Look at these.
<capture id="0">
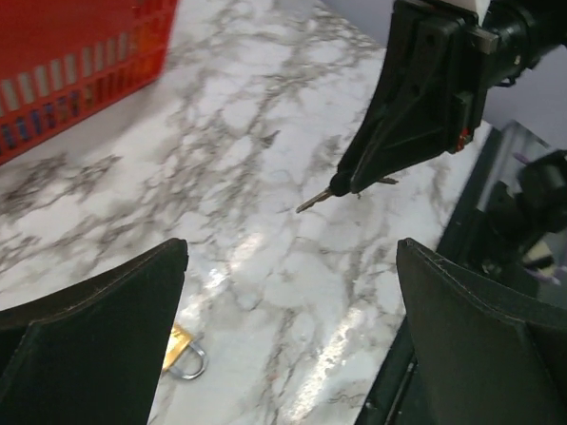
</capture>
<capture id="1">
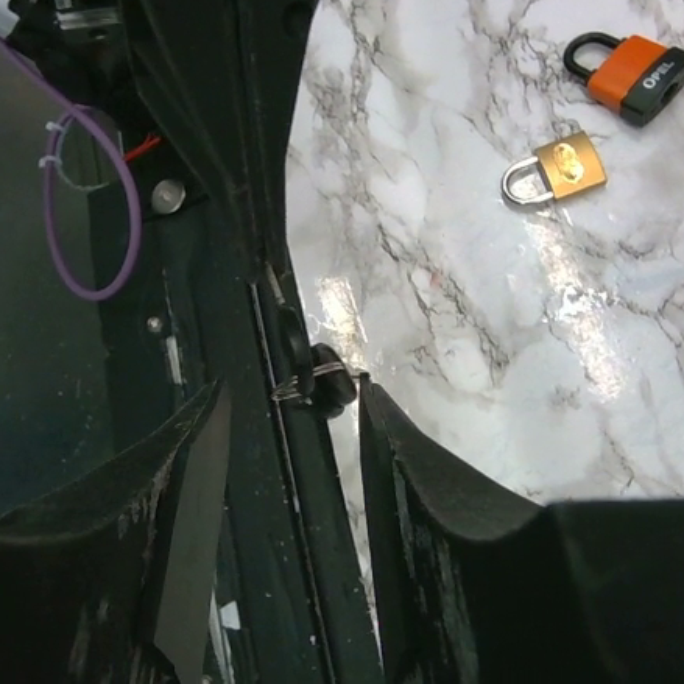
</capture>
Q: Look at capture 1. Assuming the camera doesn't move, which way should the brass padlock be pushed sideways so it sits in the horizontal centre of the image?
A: left
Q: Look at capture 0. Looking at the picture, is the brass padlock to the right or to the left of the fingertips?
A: left
